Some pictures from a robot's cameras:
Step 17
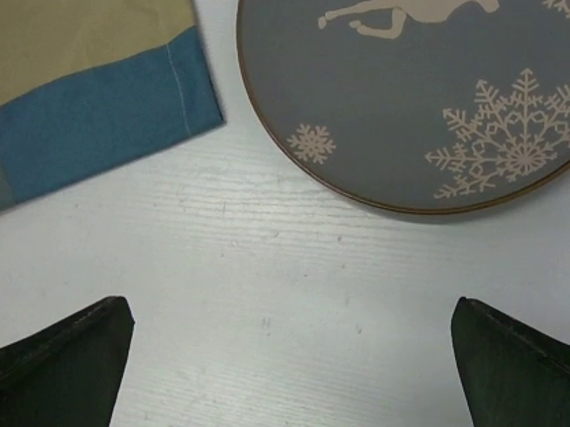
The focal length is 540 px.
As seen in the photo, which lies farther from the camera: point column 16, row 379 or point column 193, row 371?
point column 193, row 371
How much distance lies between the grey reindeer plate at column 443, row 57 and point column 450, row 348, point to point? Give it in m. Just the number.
0.156
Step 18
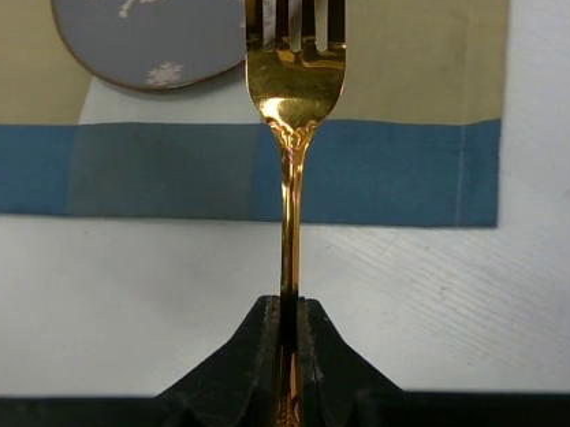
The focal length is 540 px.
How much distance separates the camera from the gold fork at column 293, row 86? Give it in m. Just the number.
0.144
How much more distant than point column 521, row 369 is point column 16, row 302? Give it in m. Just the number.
0.095
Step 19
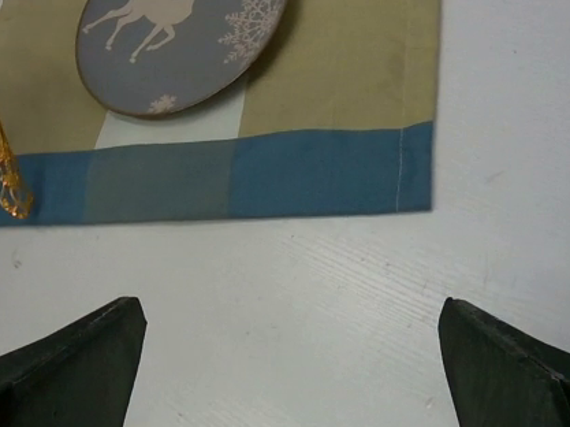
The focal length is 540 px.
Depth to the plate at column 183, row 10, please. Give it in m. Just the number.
0.489
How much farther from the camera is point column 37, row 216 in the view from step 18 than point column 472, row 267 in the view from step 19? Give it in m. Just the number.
0.055
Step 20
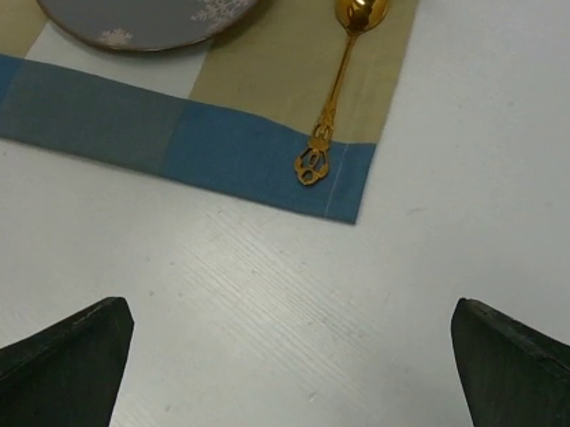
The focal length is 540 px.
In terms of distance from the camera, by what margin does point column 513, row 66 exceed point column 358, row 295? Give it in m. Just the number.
0.059
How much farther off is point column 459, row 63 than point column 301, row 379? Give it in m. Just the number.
0.078
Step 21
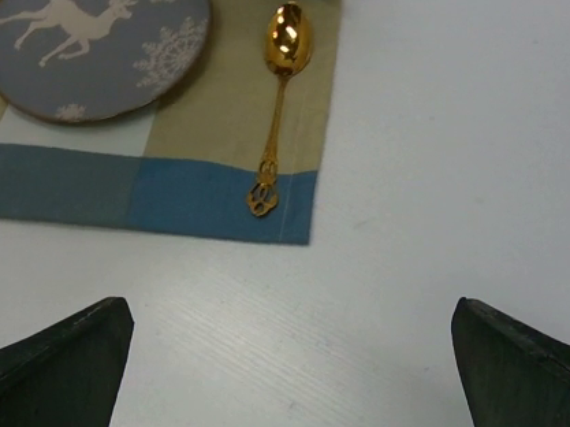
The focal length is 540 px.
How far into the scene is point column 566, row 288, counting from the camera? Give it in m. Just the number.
0.392
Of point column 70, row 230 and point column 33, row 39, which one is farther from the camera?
point column 33, row 39
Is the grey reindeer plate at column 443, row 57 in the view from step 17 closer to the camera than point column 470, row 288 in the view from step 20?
Yes.
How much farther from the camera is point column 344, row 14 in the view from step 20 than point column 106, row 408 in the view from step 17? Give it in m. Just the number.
0.297
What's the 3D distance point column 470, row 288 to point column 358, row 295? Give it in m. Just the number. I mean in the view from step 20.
0.077
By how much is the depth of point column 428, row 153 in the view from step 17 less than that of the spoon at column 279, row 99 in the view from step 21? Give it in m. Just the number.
0.184
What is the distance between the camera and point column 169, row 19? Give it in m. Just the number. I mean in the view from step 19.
0.491
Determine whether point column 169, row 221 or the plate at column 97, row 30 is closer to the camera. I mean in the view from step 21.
point column 169, row 221
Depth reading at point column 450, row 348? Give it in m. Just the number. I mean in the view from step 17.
0.284
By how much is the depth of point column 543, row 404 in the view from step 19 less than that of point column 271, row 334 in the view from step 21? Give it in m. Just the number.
0.304
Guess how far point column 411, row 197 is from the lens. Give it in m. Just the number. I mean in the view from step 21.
0.430
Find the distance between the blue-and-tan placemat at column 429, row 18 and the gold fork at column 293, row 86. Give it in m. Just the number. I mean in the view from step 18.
0.229
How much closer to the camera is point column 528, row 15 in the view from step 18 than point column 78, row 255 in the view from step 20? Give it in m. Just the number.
0.054
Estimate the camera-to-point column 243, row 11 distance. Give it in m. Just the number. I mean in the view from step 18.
0.371
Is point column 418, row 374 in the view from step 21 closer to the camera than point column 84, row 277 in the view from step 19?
Yes.
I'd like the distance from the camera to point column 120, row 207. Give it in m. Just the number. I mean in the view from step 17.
0.333
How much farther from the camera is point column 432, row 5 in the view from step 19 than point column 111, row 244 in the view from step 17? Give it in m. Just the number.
0.070
